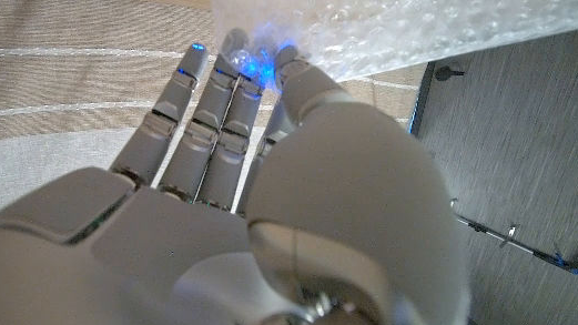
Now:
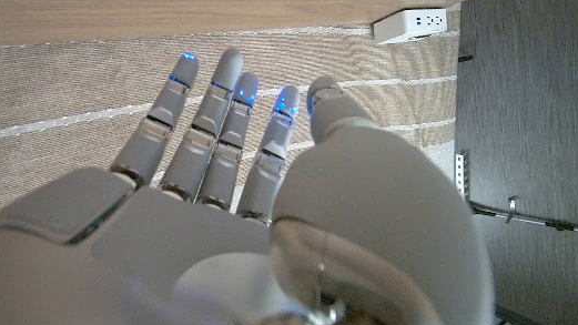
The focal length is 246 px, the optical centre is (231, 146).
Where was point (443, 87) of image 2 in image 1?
[404, 93]
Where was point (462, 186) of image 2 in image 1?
hidden
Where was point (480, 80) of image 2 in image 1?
[463, 95]
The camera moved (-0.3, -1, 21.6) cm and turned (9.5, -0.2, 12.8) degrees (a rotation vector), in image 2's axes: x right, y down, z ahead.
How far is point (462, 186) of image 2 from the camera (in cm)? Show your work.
Same point in image 1: hidden, so can't triangulate
Depth by eye ≈ 150.6 cm
